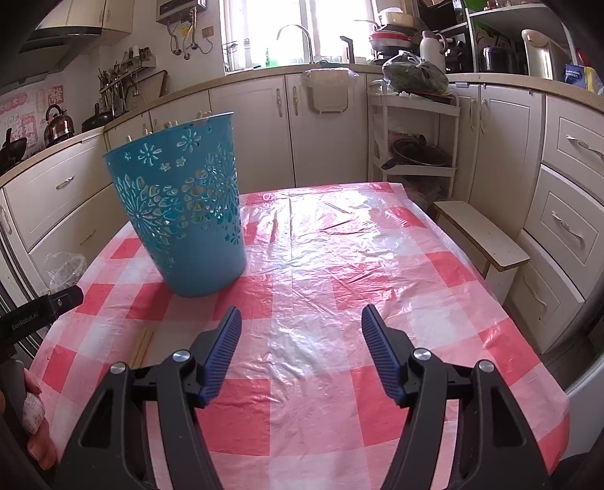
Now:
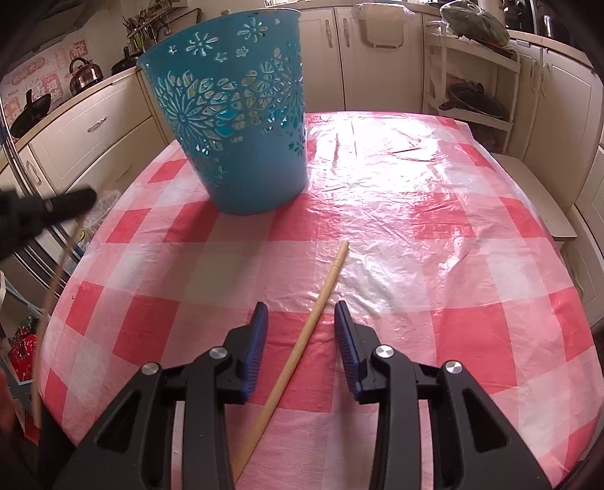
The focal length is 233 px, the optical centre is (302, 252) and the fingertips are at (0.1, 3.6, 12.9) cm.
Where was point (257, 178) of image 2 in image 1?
[200, 267]
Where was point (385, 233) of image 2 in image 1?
[311, 308]
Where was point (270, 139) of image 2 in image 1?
[208, 234]
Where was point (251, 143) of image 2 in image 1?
[193, 239]
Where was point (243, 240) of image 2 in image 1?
[192, 320]
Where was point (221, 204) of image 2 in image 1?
[173, 287]
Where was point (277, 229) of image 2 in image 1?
[219, 310]
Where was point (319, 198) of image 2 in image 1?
[255, 280]
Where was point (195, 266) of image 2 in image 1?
[154, 341]
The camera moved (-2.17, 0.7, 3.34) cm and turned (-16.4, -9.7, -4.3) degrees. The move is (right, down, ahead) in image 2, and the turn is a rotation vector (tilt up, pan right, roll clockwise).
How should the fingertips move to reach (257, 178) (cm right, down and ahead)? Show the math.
Same point in image 1: (200, 267)
Lens distortion: too large to triangulate
Depth: about 16.8 cm
Right of the camera: about -3.4 cm
Down from the camera: about -5.6 cm
From the fingertips = (right, down, depth) - fingertips = (-3.4, -5.6, 16.8) - (0.1, 3.6, 12.9) = (-3.5, -9.2, 3.9) cm
Between the fingers? no
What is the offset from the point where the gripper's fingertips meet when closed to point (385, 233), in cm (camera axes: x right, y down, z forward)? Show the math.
Same point in image 1: (311, 308)
Lens distortion: too large to triangulate
Depth: about 16.2 cm
Right of the camera: about 6.1 cm
Down from the camera: about -1.4 cm
From the fingertips = (right, down, depth) - fingertips = (6.1, -1.4, 16.2) - (0.1, 3.6, 12.9) = (6.0, -5.0, 3.3) cm
Between the fingers? no
